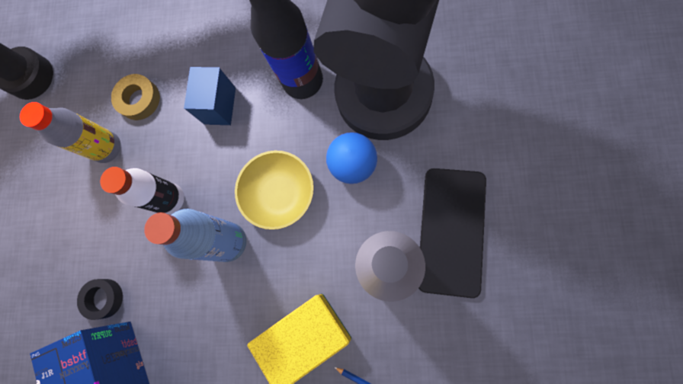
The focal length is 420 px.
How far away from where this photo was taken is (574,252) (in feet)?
1.681

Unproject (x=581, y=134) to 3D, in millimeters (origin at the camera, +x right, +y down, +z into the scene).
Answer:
(309, -74, 539)

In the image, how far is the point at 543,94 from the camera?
0.555 m

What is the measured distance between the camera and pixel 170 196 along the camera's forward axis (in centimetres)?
54.9

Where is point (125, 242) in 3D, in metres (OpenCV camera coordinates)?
(-0.300, 0.070, 0.583)

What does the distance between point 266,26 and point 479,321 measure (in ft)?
1.374

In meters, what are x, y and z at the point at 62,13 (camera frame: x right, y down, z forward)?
(-0.446, -0.286, 0.671)

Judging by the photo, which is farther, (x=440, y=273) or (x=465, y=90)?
(x=465, y=90)

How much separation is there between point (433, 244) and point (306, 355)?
8.00 inches

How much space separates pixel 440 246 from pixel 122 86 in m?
0.503

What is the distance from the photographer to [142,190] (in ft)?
1.621

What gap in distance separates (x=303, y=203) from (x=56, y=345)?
1.055 ft

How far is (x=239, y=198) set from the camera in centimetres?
55.1

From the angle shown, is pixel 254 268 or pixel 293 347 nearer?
pixel 293 347

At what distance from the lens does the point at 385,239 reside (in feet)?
1.288

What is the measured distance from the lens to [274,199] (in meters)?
0.566

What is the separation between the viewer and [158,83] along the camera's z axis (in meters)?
0.626

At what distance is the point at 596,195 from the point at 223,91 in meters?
0.500

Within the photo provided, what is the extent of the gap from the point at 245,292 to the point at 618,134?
1.712ft

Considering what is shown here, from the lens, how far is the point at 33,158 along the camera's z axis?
62.6 centimetres
